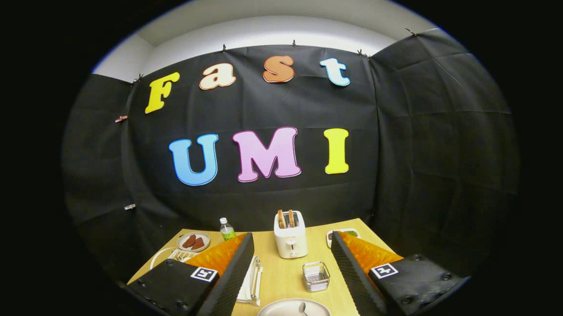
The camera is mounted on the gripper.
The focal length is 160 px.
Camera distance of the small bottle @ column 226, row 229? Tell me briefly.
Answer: From the viewpoint of this photo, the small bottle @ column 226, row 229 is 56.1 cm away.
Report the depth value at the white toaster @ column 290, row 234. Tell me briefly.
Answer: The camera is separated from the white toaster @ column 290, row 234 by 50.1 cm.
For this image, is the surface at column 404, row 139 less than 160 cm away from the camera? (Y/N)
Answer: Y.
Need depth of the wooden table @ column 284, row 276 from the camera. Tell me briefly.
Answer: The wooden table @ column 284, row 276 is at a depth of 41.4 cm.
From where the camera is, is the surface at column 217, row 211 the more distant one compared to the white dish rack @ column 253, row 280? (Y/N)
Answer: Y.
